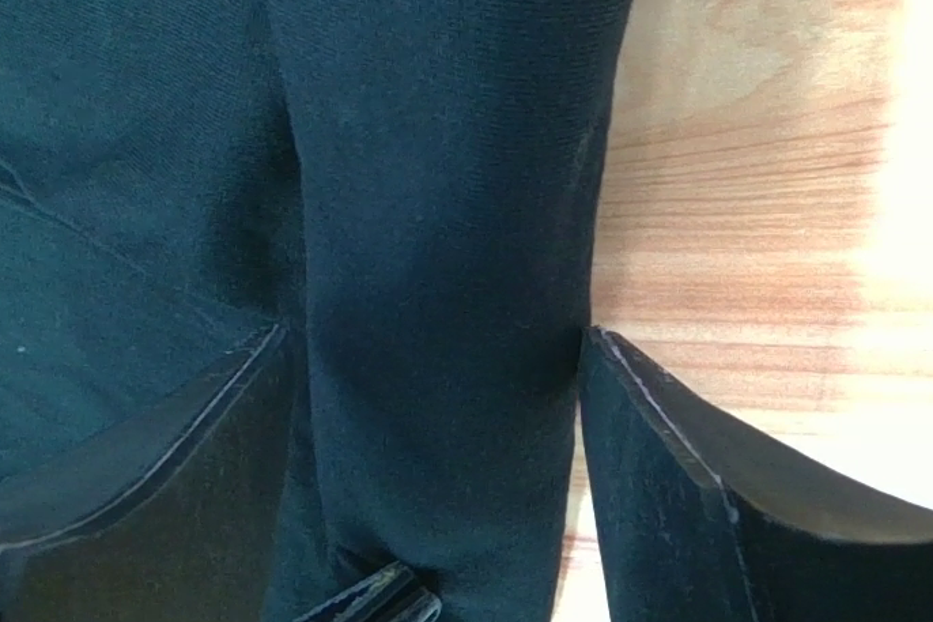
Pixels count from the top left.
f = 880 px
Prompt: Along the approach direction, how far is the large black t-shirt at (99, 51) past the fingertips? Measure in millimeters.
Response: 61 millimeters

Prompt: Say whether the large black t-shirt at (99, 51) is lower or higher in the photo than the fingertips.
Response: higher

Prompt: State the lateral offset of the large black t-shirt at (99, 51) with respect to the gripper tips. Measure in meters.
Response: 0.067 meters to the left

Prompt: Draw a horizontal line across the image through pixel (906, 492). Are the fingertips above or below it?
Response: above

